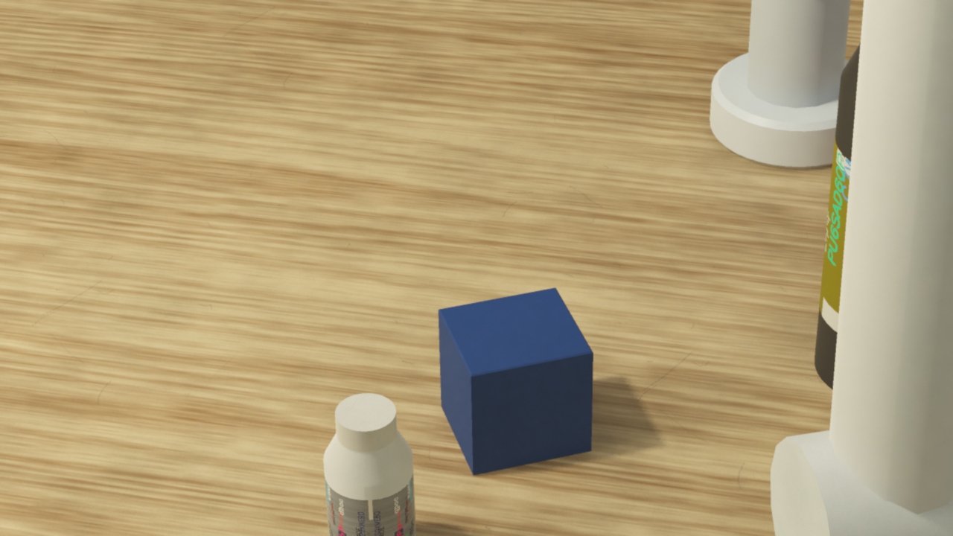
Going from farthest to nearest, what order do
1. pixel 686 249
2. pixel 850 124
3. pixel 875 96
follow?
pixel 686 249 → pixel 850 124 → pixel 875 96

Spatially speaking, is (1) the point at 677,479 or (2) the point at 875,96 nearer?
(2) the point at 875,96

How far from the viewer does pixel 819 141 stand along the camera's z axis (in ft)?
4.567

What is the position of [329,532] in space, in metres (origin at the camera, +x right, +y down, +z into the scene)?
(-0.075, 0.134, 1.091)

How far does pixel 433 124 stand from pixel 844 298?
629 mm

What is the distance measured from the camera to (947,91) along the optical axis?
78.6cm

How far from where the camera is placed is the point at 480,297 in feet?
4.244

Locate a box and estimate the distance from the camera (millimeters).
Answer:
(515, 380), 1129 millimeters

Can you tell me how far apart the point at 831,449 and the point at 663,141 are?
558mm

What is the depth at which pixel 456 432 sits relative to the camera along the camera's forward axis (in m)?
1.179

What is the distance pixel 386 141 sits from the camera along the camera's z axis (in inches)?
56.82

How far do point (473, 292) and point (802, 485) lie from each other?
419 millimetres

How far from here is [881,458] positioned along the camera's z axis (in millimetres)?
880

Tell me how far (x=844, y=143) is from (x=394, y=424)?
11.21 inches

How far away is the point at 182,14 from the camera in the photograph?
1597 millimetres

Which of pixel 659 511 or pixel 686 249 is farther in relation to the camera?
pixel 686 249

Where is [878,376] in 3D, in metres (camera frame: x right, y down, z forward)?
(0.161, 0.043, 0.861)

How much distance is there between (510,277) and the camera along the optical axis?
1.311 metres
